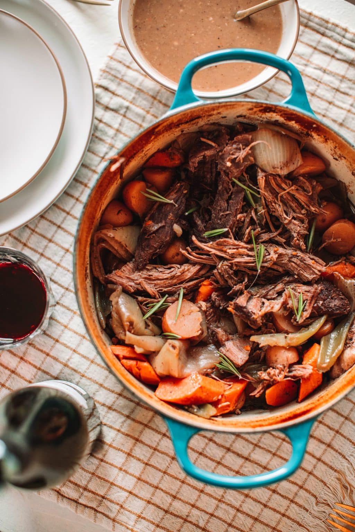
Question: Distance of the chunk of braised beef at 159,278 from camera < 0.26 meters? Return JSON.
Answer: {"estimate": false}

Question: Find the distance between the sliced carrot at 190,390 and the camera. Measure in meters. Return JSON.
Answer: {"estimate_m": 0.506}

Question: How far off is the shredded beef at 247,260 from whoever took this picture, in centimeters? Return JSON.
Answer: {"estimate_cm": 53.3}

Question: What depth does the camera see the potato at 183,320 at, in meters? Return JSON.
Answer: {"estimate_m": 0.529}

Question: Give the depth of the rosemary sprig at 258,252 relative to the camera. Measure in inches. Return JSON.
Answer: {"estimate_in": 20.9}

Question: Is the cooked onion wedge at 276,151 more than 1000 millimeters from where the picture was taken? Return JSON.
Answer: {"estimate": false}

